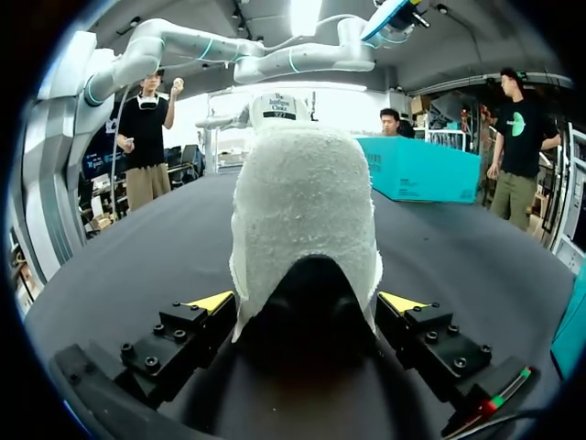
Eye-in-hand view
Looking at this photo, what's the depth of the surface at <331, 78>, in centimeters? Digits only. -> 359.4
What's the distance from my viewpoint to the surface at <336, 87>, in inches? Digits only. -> 146.1
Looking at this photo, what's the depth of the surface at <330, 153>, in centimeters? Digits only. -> 6.5
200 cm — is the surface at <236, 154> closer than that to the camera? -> no
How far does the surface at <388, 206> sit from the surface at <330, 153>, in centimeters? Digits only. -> 32.4
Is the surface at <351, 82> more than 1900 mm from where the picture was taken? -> yes
